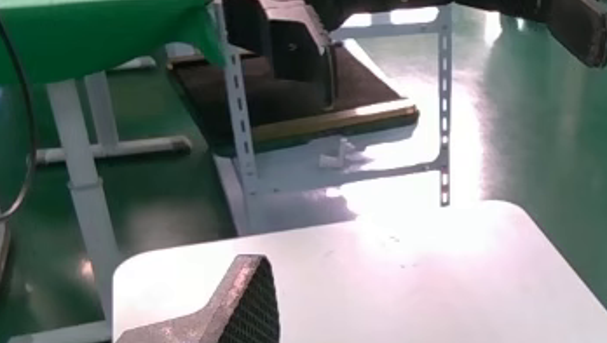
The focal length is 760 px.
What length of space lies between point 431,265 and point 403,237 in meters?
0.078

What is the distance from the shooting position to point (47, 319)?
6.518 ft

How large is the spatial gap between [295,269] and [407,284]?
0.158 m

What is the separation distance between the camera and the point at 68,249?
2.252 m

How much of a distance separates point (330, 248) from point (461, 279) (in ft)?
0.653

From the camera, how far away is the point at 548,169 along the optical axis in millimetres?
2566

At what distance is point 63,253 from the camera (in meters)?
2.232

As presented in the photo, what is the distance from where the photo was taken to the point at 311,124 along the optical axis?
1876 millimetres

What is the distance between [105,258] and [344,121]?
618 millimetres

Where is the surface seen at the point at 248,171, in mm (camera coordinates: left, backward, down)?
(115, -1818, 3)

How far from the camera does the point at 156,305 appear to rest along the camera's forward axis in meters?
0.985

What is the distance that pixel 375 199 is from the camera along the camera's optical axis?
202.4cm

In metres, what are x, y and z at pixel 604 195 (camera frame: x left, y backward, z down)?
(-0.994, -2.395, 0.076)

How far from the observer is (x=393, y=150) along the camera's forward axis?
2.008 metres

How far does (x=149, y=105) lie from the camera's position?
3077 mm

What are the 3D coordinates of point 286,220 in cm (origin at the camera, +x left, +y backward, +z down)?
(3.3, -193.9, 12.3)
